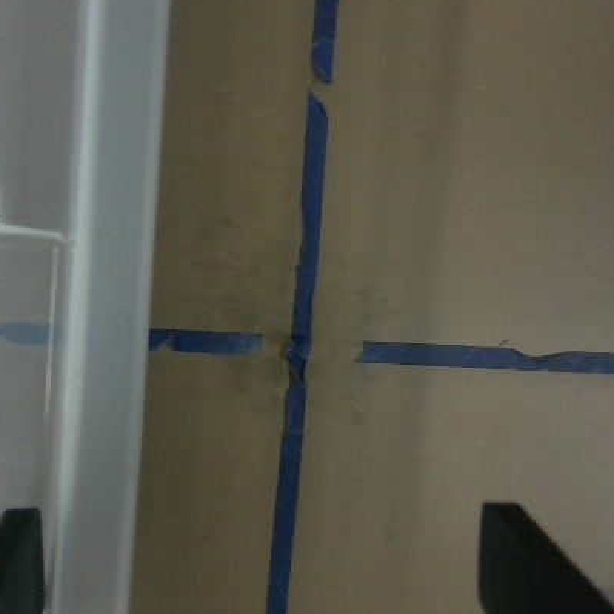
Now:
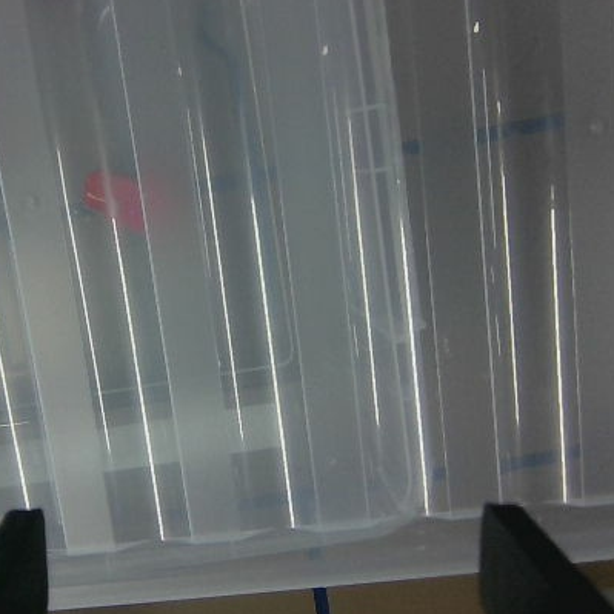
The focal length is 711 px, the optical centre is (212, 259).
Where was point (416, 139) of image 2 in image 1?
[21, 321]
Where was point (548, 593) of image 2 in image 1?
on the gripper
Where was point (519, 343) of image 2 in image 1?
out of view
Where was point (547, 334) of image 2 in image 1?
out of view
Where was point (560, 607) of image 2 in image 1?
on the gripper
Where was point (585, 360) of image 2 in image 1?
out of view
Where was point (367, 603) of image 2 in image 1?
out of view
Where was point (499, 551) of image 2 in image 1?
on the gripper
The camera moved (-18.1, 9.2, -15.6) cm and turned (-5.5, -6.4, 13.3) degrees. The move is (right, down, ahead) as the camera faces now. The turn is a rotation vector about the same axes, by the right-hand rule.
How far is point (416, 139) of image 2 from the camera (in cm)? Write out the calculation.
In image 1: (21, 321)
Lens distortion: small
Without the rotation = (21, 321) rotated by (5.5, 6.4, -13.3) degrees = (115, 285)
Disparity in x = 115 - 416 = -301 px
Pixels from centre = 115 - 212 = -97 px
Depth = (focal length × move right - pixels from centre × move ahead) / disparity = (711 × (-18.1) - (-97) × (-15.6)) / (-301) = (-12869.1 - 1513.2) / (-301) = -14382.3 / (-301) = 47.8 cm
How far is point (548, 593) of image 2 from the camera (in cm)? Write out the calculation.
In image 1: it moves with the camera, so can't triangulate
Depth ≈ 11.6 cm
